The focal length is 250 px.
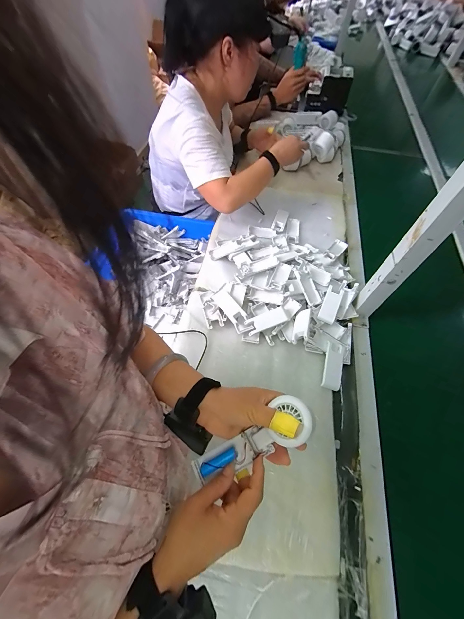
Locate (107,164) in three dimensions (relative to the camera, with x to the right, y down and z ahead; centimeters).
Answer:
(-98.8, -114.8, 199.0)

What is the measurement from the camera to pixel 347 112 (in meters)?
1.13

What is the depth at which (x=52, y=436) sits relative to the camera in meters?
0.18

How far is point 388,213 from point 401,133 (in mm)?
349

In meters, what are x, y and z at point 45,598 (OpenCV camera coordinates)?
(-0.126, 0.196, 0.170)

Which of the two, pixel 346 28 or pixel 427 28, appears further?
pixel 346 28

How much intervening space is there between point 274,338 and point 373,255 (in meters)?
1.20

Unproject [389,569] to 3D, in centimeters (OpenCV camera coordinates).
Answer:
(25.4, 41.8, 40.5)

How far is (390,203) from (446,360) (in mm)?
880

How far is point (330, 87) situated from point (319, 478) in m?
1.46

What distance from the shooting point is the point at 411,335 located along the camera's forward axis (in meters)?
0.72

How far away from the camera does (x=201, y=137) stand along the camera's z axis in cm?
73.5

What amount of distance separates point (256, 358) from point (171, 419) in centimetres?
26.3

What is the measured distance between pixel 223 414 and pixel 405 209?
4.567 ft

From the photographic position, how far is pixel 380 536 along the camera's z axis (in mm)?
425

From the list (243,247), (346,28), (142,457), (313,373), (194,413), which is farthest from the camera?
(346,28)

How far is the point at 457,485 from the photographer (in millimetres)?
641

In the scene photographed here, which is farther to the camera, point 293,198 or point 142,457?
point 293,198

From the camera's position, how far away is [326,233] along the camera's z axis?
2.517ft

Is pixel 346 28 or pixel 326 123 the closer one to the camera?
pixel 326 123

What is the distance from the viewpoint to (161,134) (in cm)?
73.9

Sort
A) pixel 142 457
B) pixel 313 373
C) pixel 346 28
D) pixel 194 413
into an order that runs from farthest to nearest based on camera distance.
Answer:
1. pixel 346 28
2. pixel 313 373
3. pixel 194 413
4. pixel 142 457

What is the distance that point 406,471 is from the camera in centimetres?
69.9
